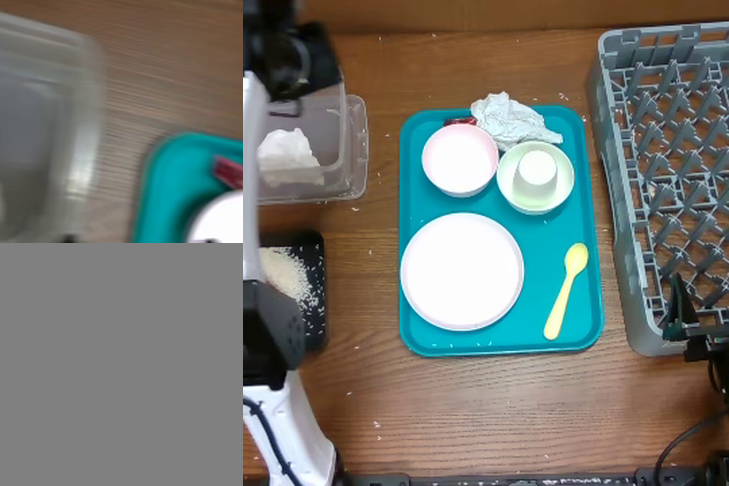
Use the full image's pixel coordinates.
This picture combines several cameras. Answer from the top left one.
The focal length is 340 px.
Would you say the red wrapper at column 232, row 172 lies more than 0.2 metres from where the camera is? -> Yes.
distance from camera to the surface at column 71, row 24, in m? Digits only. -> 0.337
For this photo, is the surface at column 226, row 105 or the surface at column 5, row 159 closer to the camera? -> surface at column 5, row 159
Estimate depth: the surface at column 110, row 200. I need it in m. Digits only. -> 0.324
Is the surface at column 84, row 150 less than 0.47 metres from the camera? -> Yes.
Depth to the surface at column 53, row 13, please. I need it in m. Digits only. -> 0.334
